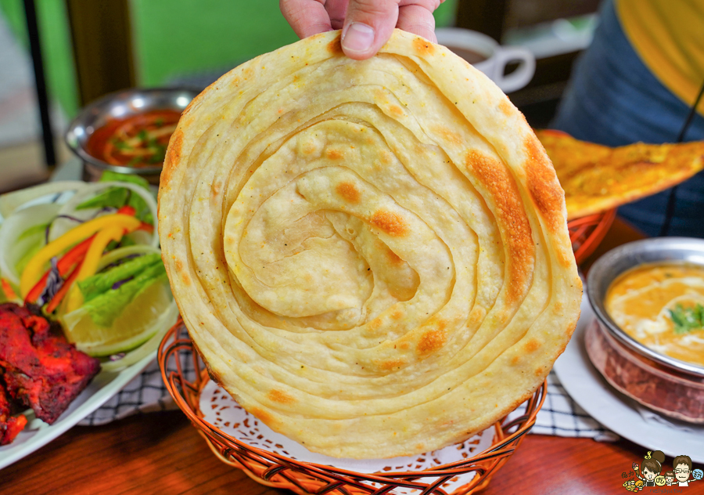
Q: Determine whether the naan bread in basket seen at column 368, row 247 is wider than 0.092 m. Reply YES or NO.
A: YES
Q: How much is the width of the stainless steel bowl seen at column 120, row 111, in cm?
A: 11.8
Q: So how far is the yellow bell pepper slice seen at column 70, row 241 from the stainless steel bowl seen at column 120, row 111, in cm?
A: 24.9
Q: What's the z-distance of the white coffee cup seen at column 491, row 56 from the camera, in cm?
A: 65.5
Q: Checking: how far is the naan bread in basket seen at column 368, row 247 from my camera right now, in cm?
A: 40.5
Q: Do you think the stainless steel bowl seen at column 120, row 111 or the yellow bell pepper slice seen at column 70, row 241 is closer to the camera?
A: yellow bell pepper slice
